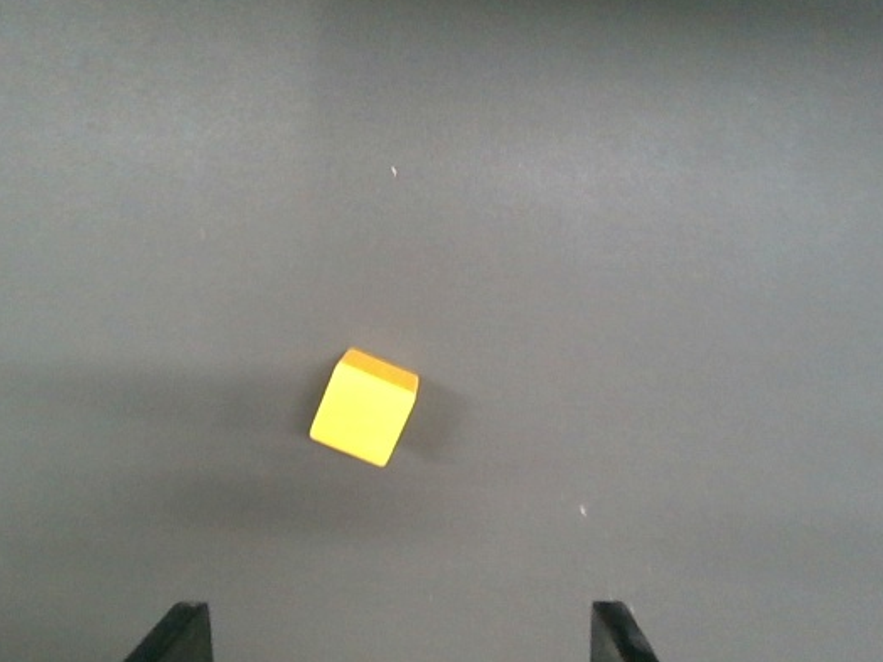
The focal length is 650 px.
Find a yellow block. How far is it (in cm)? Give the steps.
Location: (368, 400)
Edges: (347, 452), (383, 363)
Apparent span = √((383 - 347)² + (452 - 363)²) = 96 px
Actual span ≈ 5.9 cm
Distance = focal length × actual span / apparent span = 650 × 5.9 / 96 = 39.9 cm
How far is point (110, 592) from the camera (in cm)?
46.9
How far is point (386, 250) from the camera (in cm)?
41.3
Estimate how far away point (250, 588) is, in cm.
46.8
